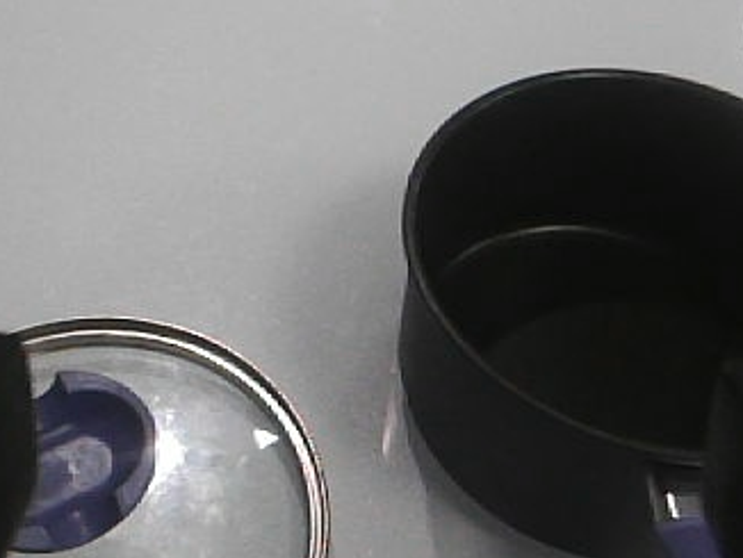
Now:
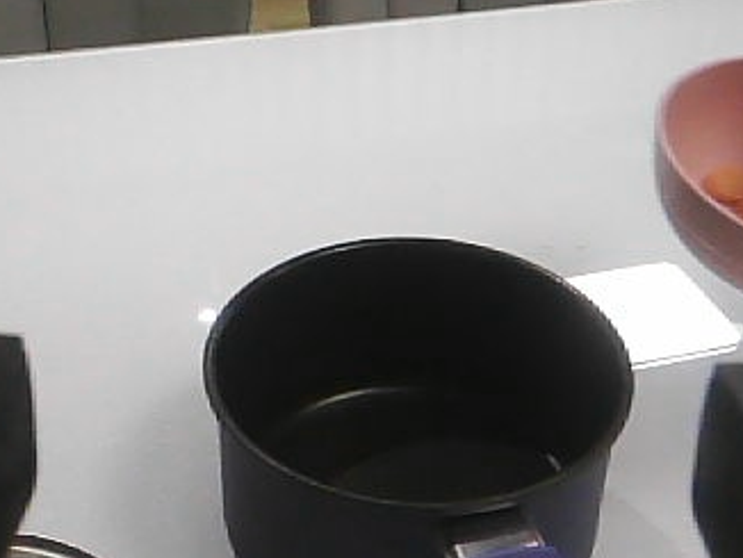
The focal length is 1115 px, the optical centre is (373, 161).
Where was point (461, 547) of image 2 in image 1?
[672, 499]
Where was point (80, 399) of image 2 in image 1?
[260, 177]
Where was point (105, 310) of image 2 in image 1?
[294, 72]
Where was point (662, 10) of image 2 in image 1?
out of view
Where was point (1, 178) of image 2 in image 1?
out of view
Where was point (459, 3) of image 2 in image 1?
out of view
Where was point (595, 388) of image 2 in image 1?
out of view
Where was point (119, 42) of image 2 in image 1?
out of view
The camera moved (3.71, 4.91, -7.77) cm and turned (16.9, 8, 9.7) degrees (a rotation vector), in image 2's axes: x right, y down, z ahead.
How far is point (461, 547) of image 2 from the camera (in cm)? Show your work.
Same point in image 1: (672, 499)
Lens distortion: small
Corrected for the turn = (672, 499) rotated by (-16.9, -8, -9.7) degrees = (627, 834)
Disparity in y = 834 − 547 = 287 px
Pixels from centre = 834 − 161 = 673 px
Depth = (focal length × move down − pixels from centre × move ahead) ÷ disparity = (1115 × 4.91 − 673 × (-7.77)) ÷ 287 = (5474.65 − (-5229.21)) ÷ 287 = 10703.86 ÷ 287 = 37.3 cm
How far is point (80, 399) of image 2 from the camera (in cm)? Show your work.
Same point in image 1: (260, 177)
Lens distortion: small
Corrected for the turn = (260, 177) rotated by (-16.9, -8, -9.7) degrees = (123, 556)
Disparity in y = 556 − 399 = 157 px
Pixels from centre = 556 − 161 = 395 px
Depth = (focal length × move down − pixels from centre × move ahead) ÷ disparity = (1115 × 4.91 − 395 × (-7.77)) ÷ 157 = (5474.65 − (-3069.15)) ÷ 157 = 8543.8 ÷ 157 = 54.4 cm
